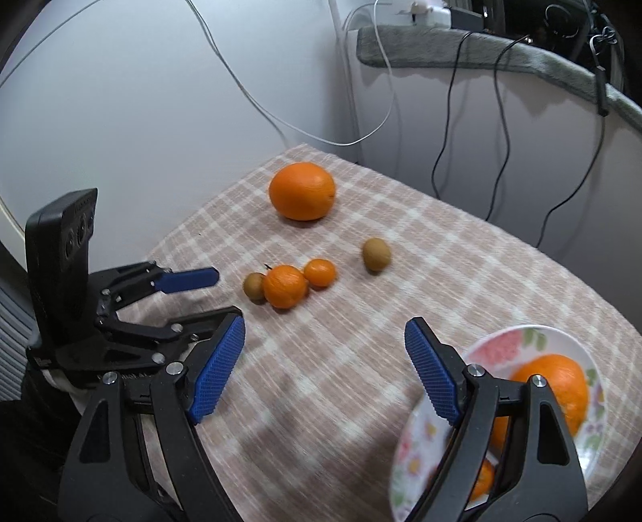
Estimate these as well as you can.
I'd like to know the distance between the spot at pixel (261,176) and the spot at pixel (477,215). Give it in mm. I'd say 406 millimeters.
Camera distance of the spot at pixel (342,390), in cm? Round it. The spot at pixel (342,390) sits about 16 centimeters away.
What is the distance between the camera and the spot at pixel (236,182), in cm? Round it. It's about 37 centimeters away.
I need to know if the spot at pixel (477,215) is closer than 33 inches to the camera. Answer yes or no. Yes.
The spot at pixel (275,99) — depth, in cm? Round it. About 35 centimeters from the camera.
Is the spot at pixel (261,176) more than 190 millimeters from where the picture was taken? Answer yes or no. Yes.
